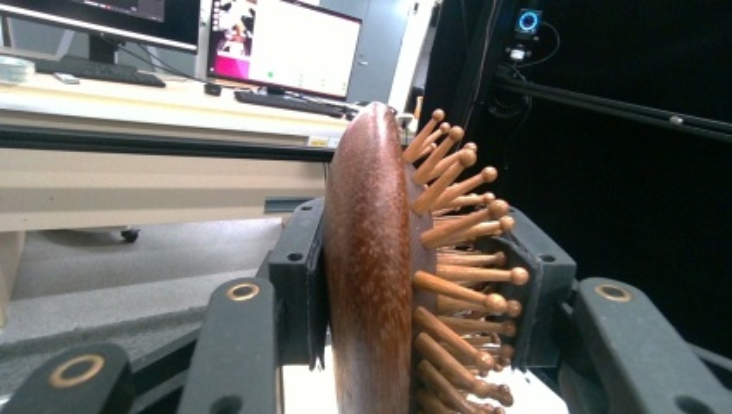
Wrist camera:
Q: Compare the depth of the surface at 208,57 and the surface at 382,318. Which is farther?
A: the surface at 208,57
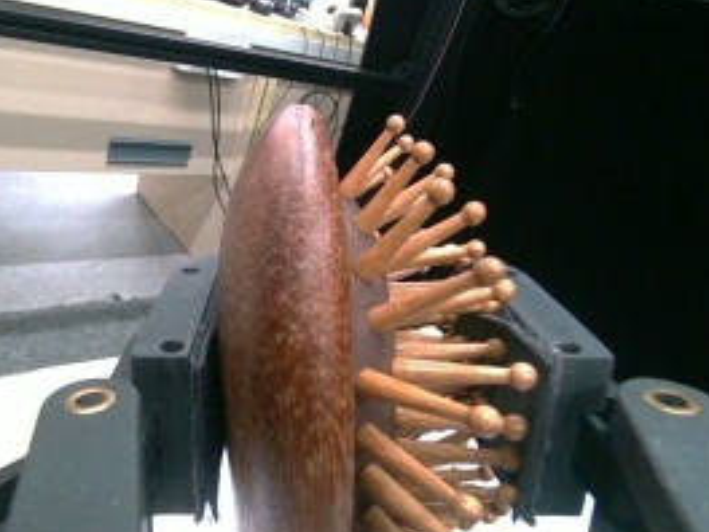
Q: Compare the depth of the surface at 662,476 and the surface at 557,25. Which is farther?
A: the surface at 557,25
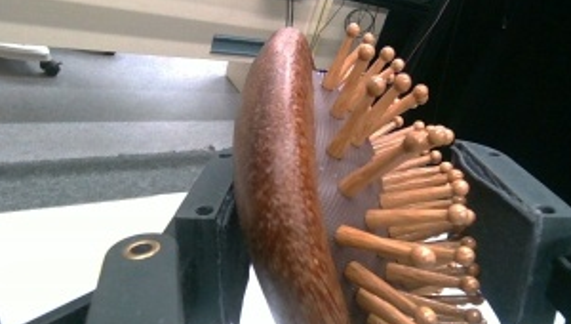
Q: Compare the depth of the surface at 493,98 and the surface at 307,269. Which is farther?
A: the surface at 493,98
